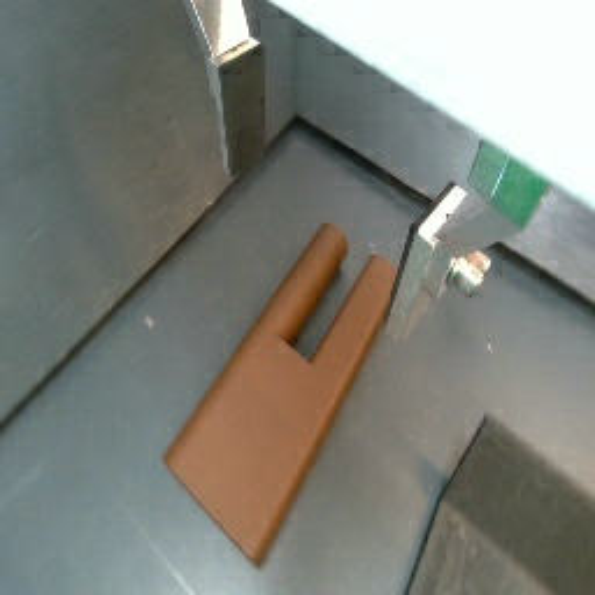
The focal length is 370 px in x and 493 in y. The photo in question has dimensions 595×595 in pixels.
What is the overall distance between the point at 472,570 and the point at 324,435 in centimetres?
8.5

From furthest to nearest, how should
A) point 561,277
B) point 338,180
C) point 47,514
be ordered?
point 338,180 → point 561,277 → point 47,514

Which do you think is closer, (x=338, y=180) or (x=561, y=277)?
(x=561, y=277)

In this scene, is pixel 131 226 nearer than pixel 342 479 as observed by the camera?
No

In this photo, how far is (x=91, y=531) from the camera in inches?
7.20

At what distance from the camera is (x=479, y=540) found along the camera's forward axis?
180 millimetres

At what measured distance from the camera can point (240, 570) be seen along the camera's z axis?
17.7 cm

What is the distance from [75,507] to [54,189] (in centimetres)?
13.4

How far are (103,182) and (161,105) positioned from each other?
57 millimetres

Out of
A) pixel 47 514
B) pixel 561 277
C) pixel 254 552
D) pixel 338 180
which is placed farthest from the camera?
pixel 338 180

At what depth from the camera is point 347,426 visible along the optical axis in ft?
0.690

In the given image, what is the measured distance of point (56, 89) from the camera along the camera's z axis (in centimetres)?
21.0

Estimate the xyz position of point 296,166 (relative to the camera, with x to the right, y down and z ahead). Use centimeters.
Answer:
(0.5, -8.4, 30.4)

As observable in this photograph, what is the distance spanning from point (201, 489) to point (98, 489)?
0.064 meters

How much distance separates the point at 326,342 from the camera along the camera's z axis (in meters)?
0.206

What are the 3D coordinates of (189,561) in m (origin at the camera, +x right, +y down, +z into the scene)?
(-0.050, 0.097, 0.179)

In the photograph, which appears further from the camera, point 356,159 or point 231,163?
point 356,159

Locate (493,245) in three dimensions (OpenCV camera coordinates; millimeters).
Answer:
(151, -31, 269)

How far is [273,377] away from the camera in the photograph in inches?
7.72

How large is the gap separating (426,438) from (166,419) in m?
0.150

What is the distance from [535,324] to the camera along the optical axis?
9.60 inches

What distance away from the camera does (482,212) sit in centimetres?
9.8

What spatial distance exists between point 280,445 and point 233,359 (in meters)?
0.045
